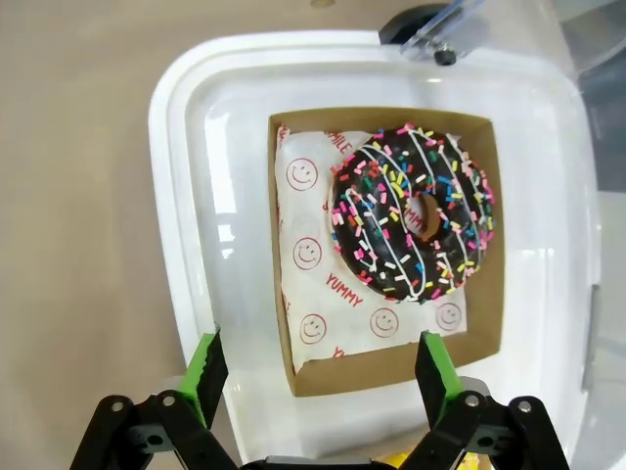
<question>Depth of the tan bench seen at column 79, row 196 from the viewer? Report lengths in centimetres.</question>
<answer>about 17.7 cm</answer>
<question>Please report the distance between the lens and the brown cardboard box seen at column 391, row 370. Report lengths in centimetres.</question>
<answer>about 19.0 cm</answer>
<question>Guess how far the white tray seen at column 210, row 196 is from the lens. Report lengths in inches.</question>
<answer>about 7.2 in</answer>
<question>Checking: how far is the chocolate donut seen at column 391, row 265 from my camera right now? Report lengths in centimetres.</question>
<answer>about 16.6 cm</answer>
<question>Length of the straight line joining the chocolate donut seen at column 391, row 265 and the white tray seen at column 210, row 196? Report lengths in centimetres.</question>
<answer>about 10.0 cm</answer>
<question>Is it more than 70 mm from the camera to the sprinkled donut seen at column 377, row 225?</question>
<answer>yes</answer>
